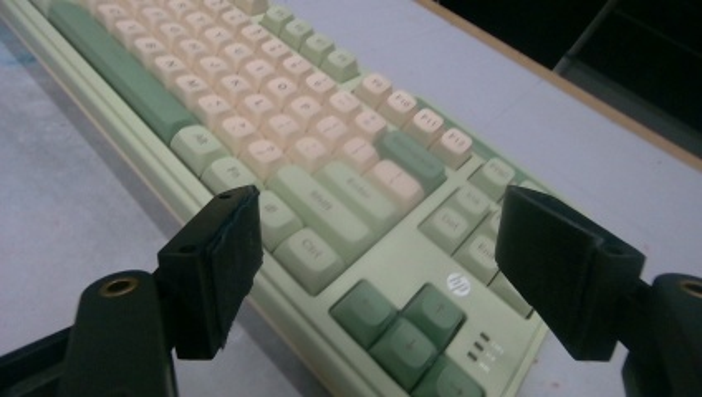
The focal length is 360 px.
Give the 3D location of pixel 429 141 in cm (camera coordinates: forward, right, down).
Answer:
(19.2, 4.2, -3.0)

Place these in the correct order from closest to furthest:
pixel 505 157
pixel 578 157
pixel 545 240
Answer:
1. pixel 545 240
2. pixel 505 157
3. pixel 578 157

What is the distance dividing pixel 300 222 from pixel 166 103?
8.7cm

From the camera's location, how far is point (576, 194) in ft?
0.852

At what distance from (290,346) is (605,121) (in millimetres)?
372

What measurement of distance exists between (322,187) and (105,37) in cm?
14.4

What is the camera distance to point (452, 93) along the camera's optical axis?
0.307 metres

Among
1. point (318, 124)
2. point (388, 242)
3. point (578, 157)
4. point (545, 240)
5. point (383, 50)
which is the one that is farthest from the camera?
point (383, 50)

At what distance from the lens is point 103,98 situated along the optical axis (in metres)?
0.168

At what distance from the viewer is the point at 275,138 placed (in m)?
0.171

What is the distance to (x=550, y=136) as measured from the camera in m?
0.303

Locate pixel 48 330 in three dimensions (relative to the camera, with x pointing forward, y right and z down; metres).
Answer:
(0.121, -0.102, 0.045)

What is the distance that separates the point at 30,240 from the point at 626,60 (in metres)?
1.699

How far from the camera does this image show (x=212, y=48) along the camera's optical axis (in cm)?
20.6

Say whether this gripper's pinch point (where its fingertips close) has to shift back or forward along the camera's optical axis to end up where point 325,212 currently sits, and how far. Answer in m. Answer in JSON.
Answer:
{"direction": "forward", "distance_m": 0.034}

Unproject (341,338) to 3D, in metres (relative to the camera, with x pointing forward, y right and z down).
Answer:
(0.123, -0.003, 0.048)

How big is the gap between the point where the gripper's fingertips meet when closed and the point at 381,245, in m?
0.041

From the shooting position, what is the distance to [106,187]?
0.161 m

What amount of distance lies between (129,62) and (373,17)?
0.857ft

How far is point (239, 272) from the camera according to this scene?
0.084 meters

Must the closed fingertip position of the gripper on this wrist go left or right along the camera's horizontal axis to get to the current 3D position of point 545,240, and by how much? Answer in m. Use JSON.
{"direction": "right", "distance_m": 0.036}

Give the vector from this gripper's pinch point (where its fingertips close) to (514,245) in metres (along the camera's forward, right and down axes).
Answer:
(-0.020, 0.033, 0.006)

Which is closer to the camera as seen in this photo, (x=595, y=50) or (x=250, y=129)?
(x=250, y=129)

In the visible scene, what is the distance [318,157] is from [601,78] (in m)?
1.616

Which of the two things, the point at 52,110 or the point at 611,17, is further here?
the point at 611,17

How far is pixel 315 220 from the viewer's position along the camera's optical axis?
14.6cm

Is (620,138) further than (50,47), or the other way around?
(620,138)
